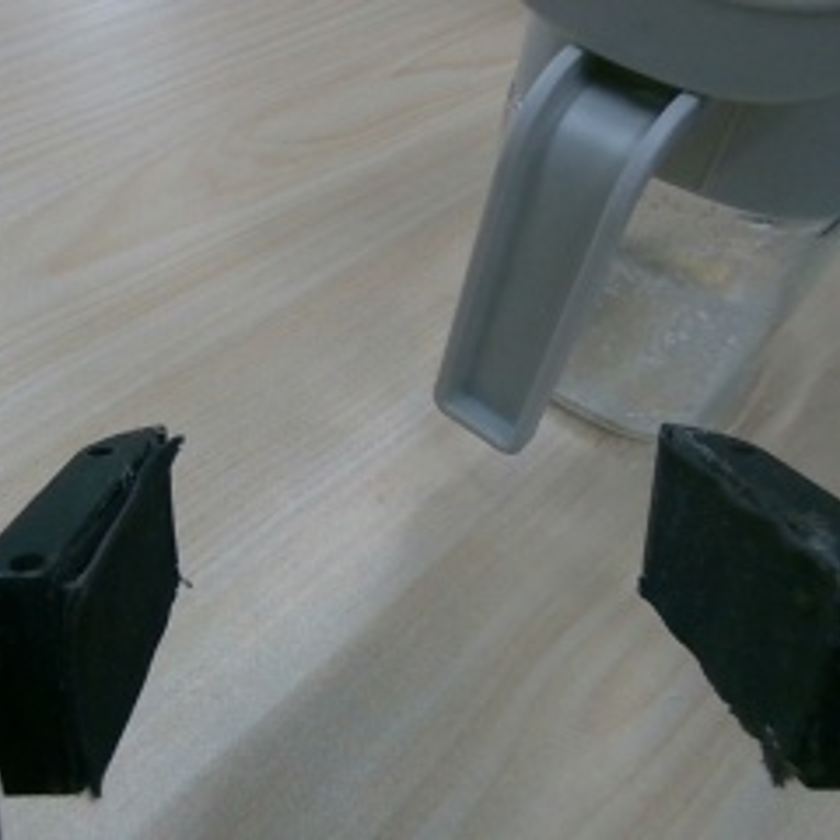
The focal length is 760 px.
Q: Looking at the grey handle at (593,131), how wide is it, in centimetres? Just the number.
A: 2.2
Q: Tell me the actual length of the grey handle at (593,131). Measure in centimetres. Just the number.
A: 6.8
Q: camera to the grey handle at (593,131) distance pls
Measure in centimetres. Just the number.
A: 11.5
